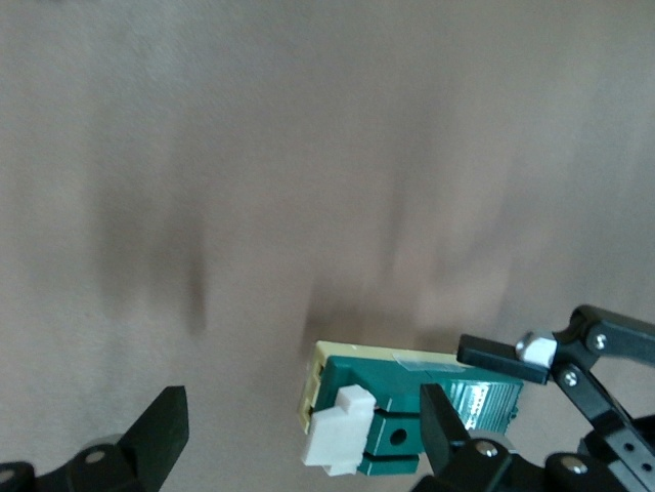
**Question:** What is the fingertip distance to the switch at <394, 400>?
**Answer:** About 1.6 inches.

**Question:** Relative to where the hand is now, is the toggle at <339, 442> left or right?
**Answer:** Right.

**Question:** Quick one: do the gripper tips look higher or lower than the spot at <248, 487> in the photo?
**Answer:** Higher.

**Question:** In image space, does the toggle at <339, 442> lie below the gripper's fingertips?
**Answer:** Yes.

